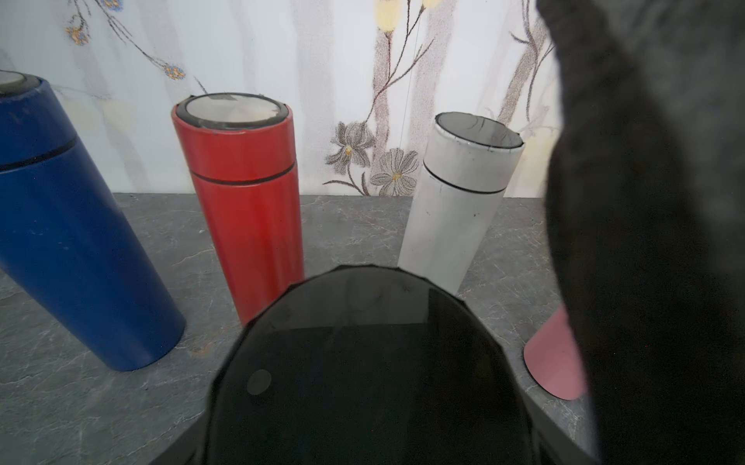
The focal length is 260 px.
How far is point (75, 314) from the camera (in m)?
0.182
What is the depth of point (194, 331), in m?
0.269
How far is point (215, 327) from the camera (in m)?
0.276
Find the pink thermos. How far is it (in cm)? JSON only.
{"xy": [552, 358], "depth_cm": 25.9}
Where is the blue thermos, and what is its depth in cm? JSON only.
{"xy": [72, 248], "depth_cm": 16.1}
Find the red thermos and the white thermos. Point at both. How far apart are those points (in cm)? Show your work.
Red thermos: pixel (246, 209), depth ~ 15.2 cm
White thermos: pixel (451, 209), depth ~ 18.1 cm
Offset across the image ~ 12.8 cm
Depth offset = 18.1 - 15.2 = 2.9 cm
Total distance = sqrt(offset across the image**2 + depth offset**2) = sqrt(12.8**2 + 2.9**2) = 13.1 cm
